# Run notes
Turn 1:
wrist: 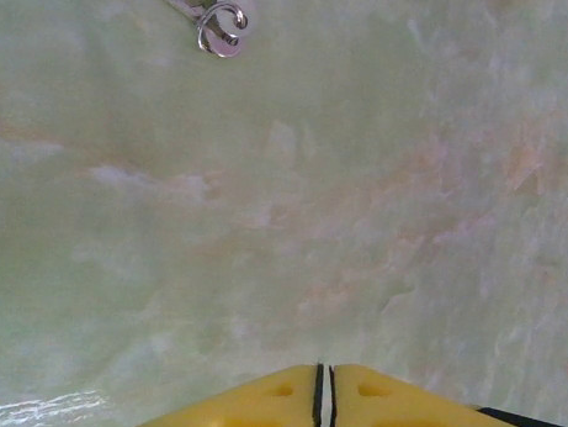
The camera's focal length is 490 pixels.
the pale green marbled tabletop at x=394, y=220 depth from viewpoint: 0.22 m
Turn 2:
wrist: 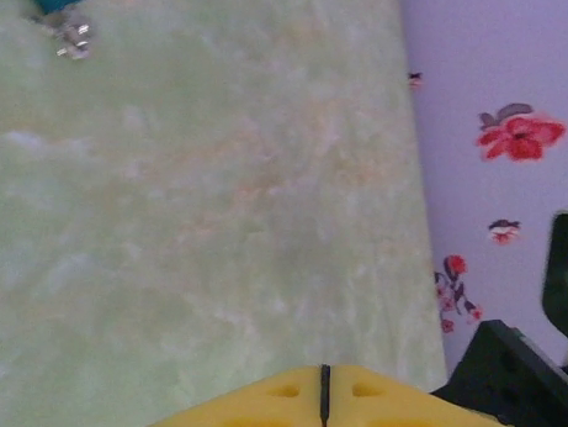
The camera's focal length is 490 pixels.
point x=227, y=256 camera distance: 0.30 m
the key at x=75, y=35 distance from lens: 0.22 m
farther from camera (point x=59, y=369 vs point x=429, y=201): Point x=429, y=201
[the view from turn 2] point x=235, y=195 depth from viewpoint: 0.31 m
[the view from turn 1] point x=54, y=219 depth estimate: 0.13 m
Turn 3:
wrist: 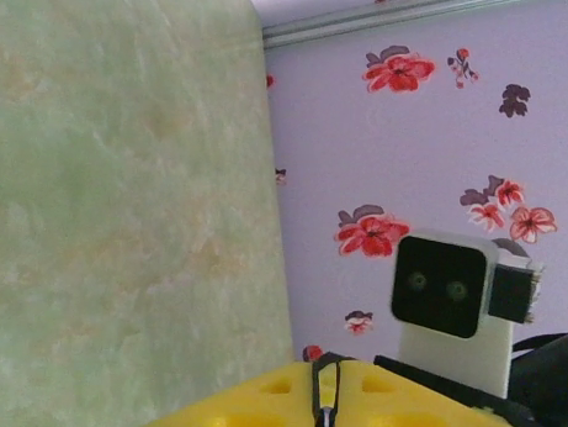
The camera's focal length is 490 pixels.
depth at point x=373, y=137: 0.79 m
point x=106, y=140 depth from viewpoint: 0.32 m
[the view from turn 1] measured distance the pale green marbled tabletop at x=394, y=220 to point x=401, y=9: 0.09 m
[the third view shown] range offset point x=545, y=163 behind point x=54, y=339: 0.47 m
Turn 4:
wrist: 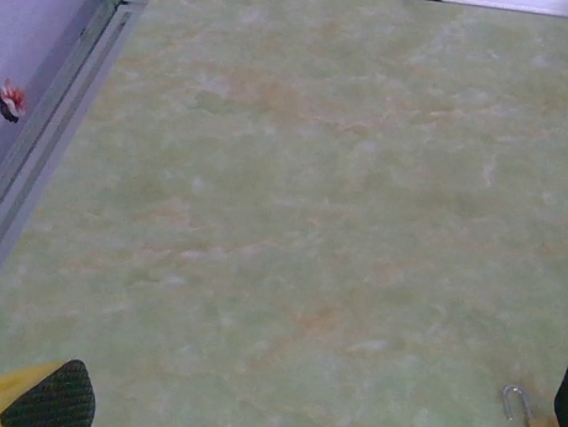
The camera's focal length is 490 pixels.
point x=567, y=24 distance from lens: 0.55 m
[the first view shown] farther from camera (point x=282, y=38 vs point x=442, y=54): Point x=442, y=54
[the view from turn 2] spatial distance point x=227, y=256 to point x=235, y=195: 0.04 m
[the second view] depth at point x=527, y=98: 0.66 m
